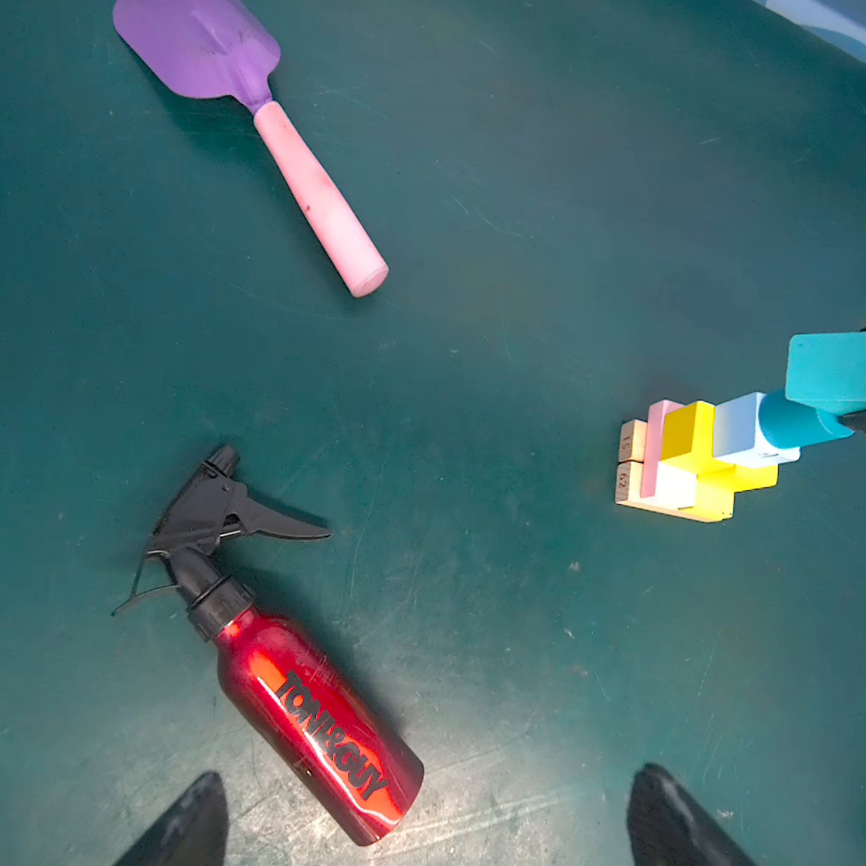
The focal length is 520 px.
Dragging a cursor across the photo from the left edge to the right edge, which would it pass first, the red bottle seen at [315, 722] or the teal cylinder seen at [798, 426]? The red bottle.
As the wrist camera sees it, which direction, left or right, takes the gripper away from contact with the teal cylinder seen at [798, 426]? Left.
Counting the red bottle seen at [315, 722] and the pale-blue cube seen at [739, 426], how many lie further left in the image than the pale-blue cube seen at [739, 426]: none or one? One.
